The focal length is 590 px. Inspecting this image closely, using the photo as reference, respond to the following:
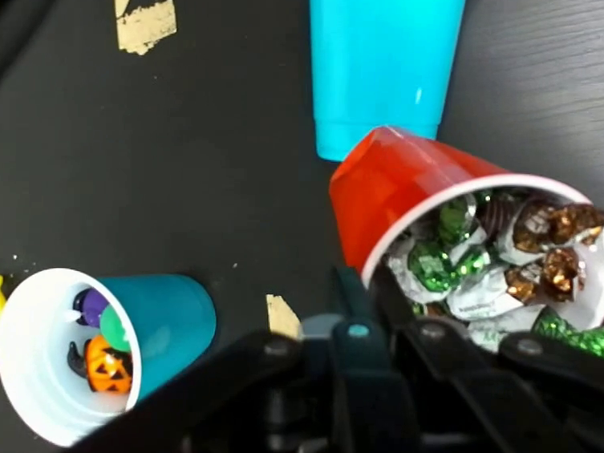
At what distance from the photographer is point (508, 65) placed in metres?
0.334

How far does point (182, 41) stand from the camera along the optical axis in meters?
0.404

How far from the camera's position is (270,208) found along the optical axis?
0.394 m

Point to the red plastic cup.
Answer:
(395, 183)

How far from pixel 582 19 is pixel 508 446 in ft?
0.963

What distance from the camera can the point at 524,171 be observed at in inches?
13.26

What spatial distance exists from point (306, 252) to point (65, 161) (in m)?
0.208

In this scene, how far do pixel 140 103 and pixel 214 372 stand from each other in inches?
13.64

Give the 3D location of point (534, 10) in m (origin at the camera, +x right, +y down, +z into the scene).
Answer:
(0.122, -0.114, 0.327)

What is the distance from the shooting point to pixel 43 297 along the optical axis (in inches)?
13.10

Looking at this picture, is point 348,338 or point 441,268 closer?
point 348,338

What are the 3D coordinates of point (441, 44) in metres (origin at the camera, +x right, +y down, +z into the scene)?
(0.070, -0.093, 0.310)

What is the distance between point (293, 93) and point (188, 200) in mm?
106

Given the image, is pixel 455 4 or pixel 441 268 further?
pixel 455 4

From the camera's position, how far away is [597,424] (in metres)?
0.112

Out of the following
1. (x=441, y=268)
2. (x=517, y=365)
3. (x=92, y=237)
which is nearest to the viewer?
(x=517, y=365)

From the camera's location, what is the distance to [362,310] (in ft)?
0.464

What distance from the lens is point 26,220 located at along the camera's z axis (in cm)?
46.5
